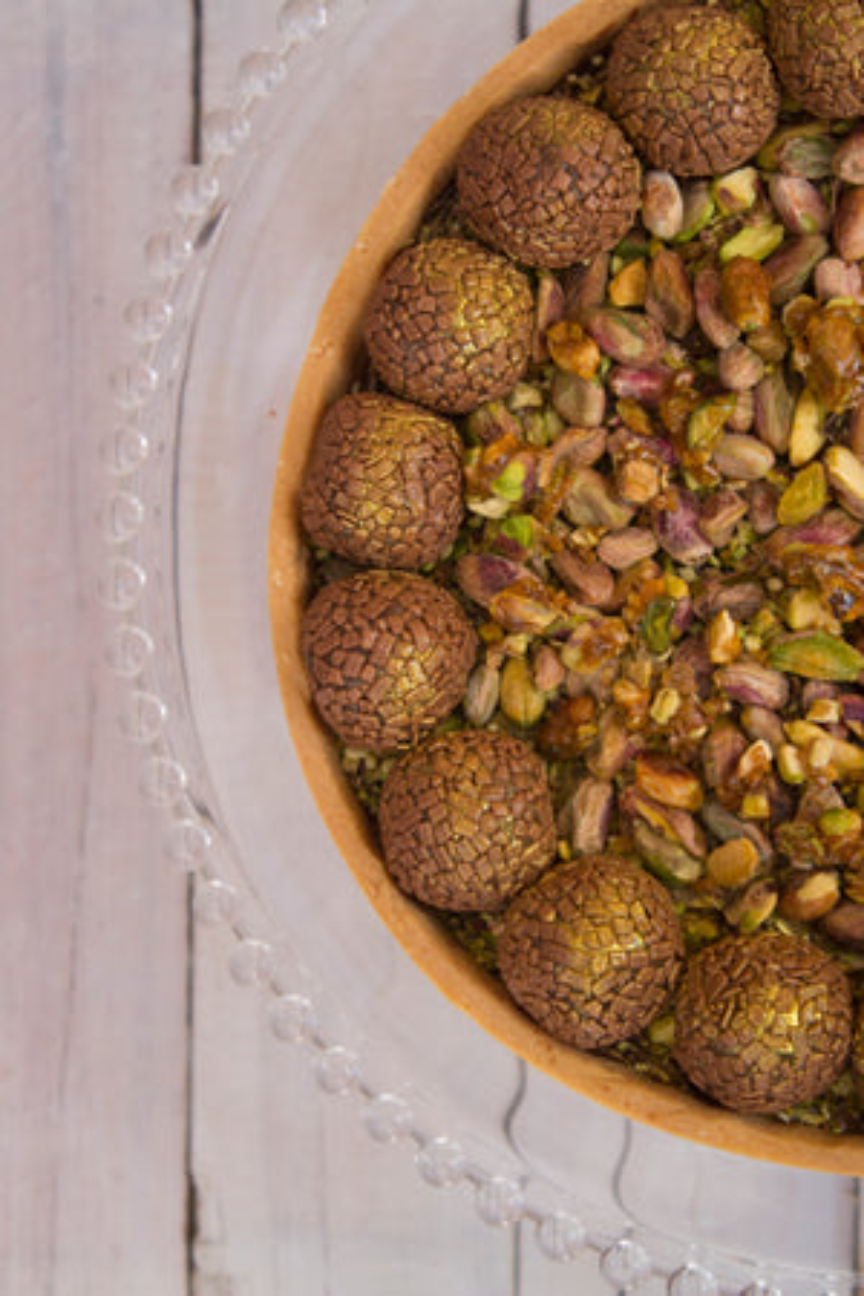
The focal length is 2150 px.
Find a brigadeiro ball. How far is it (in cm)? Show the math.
Pixel: (387, 658)
Endpoints: (384, 750), (387, 571)
Apparent size = √((387 - 384)² + (750 - 571)²) = 179 px
Physical size ≈ 3.1 cm
Depth = focal length · physical size / apparent size = 2150 · 3.1 / 179 = 37.2 cm
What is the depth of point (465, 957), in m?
0.384
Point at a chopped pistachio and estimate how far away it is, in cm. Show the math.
Pixel: (804, 430)
Endpoints: (802, 465), (807, 387)
Apparent size = √((807 - 802)² + (465 - 387)²) = 78 px
Physical size ≈ 1.4 cm
Depth = focal length · physical size / apparent size = 2150 · 1.4 / 78 = 38.6 cm
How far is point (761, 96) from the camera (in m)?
0.369
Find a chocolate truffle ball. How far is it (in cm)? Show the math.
Pixel: (591, 951)
Endpoints: (568, 1041), (617, 856)
Apparent size = √((617 - 568)² + (1041 - 856)²) = 191 px
Physical size ≈ 3.2 cm
Depth = focal length · physical size / apparent size = 2150 · 3.2 / 191 = 36.0 cm
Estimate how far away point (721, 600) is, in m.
0.378
